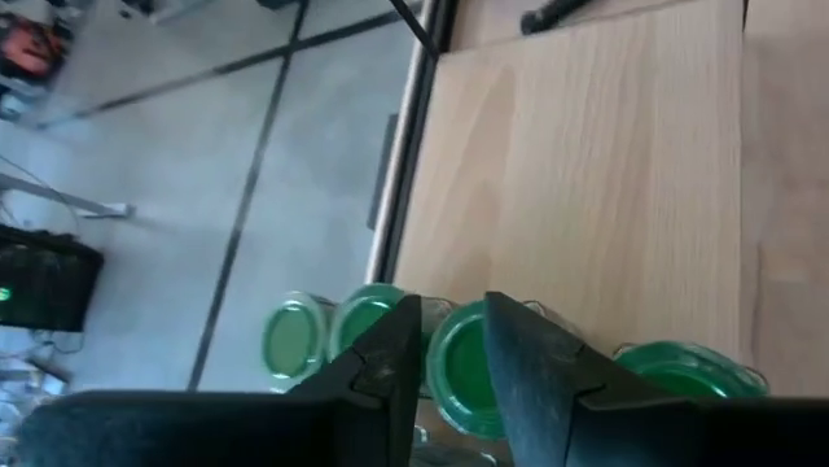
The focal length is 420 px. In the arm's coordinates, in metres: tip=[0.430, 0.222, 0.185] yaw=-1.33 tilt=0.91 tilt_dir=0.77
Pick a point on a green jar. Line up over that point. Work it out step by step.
Green jar: pixel (459, 382)
Going straight down, the gripper lands at: (583, 360)
Gap right in the picture ≈ -0.016 m
Gap up in the picture ≈ -0.016 m
Picture right, in the arm's axes = (cos(yaw), sin(yaw)) = (cos(-1.33), sin(-1.33)) = (0.238, -0.971)
Picture up, in the arm's axes = (-sin(yaw), cos(yaw)) = (0.971, 0.238)
Move = gap right × picture right + gap up × picture up = -0.016 × (0.238, -0.971) + (-0.016) × (0.971, 0.238) = (-0.019, 0.012) m
Goal = tip + move = (0.430, 0.222) + (-0.019, 0.012) = (0.411, 0.234) m
Distance to move = √((-0.019)² + 0.012²) = 0.022 m
Already lined up (within 0.02 m)? 0.022 ≥ 0.02, so no
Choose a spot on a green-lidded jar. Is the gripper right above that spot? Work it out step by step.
Green-lidded jar: pixel (294, 337)
Going straight down, the gripper lands at: (583, 360)
Gap right in the picture ≈ -0.092 m
Gap up in the picture ≈ 0.005 m
Picture right, in the arm's axes = (cos(yaw), sin(yaw)) = (cos(-1.33), sin(-1.33)) = (0.238, -0.971)
Picture up, in the arm's axes = (-sin(yaw), cos(yaw)) = (0.971, 0.238)
Move = gap right × picture right + gap up × picture up = -0.092 × (0.238, -0.971) + 0.005 × (0.971, 0.238) = (-0.017, 0.091) m
Goal = tip + move = (0.430, 0.222) + (-0.017, 0.091) = (0.413, 0.313) m
Distance to move = √((-0.017)² + 0.091²) = 0.093 m
Lined up (within 0.02 m)? 0.093 ≥ 0.02, so no
